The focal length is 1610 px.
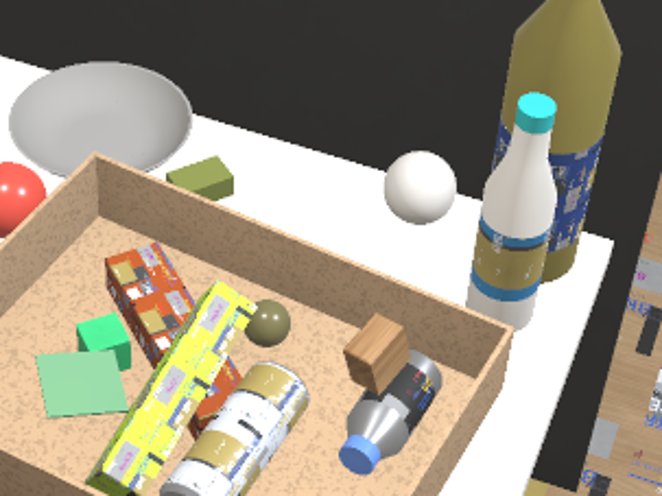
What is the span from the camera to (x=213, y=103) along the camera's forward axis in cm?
196.8

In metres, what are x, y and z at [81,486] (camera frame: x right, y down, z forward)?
(-0.175, 0.168, 1.153)

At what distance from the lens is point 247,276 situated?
4.587 feet

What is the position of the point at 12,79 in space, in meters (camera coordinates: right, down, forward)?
(-0.310, -0.164, 1.579)

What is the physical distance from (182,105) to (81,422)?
0.368 meters

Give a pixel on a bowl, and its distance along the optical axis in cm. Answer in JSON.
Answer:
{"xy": [99, 116], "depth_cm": 154.2}

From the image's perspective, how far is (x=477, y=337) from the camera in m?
1.303

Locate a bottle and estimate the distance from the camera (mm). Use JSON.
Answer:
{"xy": [580, 90], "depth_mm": 1265}

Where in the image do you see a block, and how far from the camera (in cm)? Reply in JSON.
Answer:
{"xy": [105, 337], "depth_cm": 130.3}

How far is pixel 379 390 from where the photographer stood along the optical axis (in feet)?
4.100

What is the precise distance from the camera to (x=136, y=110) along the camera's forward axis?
60.95 inches

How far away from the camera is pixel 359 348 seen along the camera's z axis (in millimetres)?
1234

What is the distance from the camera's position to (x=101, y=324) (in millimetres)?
1312

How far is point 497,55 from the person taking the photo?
175.9 centimetres

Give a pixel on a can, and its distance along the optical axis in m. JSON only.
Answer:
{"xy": [234, 449], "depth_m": 1.177}
